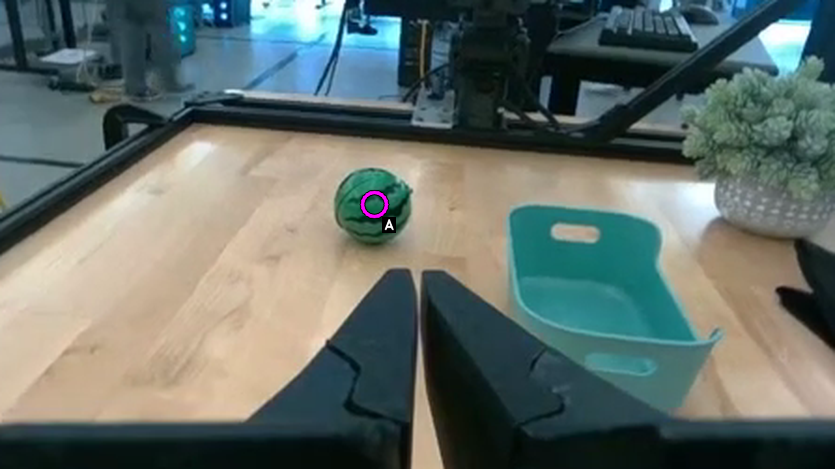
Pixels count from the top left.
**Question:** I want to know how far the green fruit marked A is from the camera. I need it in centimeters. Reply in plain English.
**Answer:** The distance from the camera to the green fruit marked A is 46.2 cm.

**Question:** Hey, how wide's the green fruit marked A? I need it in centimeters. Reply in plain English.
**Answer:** The span of the green fruit marked A from edge to edge is 5.8 cm.

